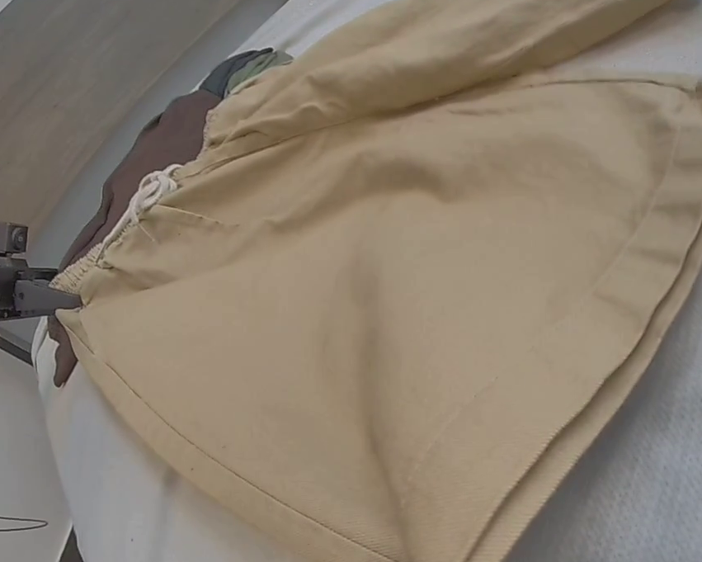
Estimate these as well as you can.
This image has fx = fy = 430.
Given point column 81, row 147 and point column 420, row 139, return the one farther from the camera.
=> point column 81, row 147
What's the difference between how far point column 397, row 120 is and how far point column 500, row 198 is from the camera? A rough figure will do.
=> 98 millimeters
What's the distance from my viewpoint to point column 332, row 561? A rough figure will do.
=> 111 millimeters
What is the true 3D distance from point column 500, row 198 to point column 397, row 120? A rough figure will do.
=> 123 millimeters
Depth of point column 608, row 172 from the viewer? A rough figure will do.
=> 139 millimeters
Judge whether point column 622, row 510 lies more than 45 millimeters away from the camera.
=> yes
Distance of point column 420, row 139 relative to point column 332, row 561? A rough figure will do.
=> 193 millimeters
